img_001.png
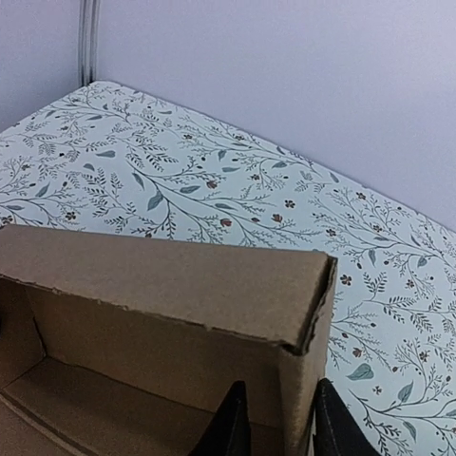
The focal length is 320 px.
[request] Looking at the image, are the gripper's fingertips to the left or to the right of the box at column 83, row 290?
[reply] Right.
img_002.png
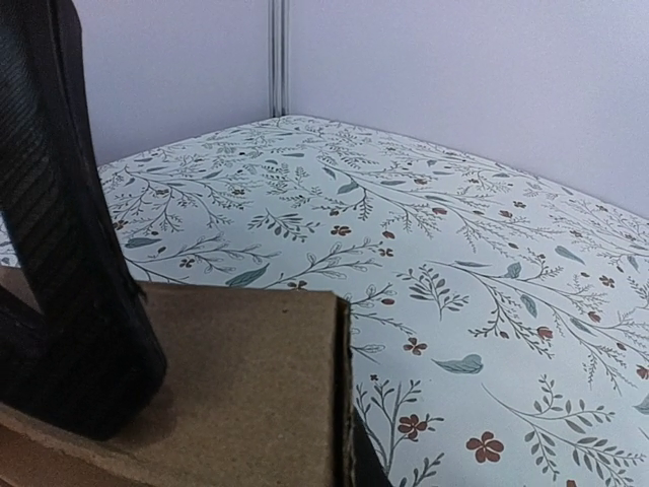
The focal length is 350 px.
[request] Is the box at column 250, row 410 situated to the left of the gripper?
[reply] Yes.
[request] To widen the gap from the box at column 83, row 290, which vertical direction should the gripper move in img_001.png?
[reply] Down.
